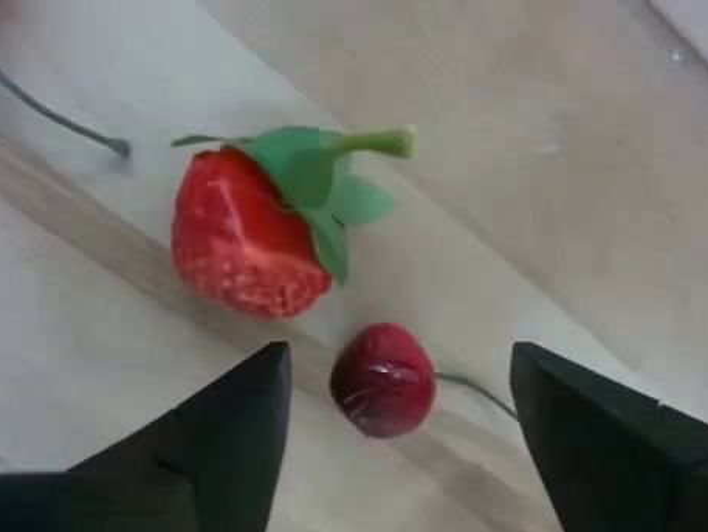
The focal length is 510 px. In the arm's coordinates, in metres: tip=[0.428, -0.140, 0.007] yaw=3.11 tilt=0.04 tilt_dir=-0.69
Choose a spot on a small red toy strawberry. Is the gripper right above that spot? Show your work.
Small red toy strawberry: at (273, 196)
Going straight down, the gripper lands at: (415, 363)
Offset right in the image: about -0.025 m
Offset up in the image: about 0.038 m
Image right, in the arm's axes = (cos(yaw), sin(yaw)) = (cos(3.11), sin(3.11)) = (-1.000, 0.032)
Image up, in the arm's axes = (-sin(yaw), cos(yaw)) = (-0.032, -1.000)
Move = offset right * image right + offset up * image up = -0.025 * (-1.000, 0.032) + 0.038 * (-0.032, -1.000) = (0.024, -0.039) m
New position = tip + move = (0.428, -0.140) + (0.024, -0.039) = (0.452, -0.179) m
Distance to move = sqrt(0.024^2 + (-0.039)^2) = 0.046 m
Lined up (within 0.02 m)? 0.046 >= 0.02, so no
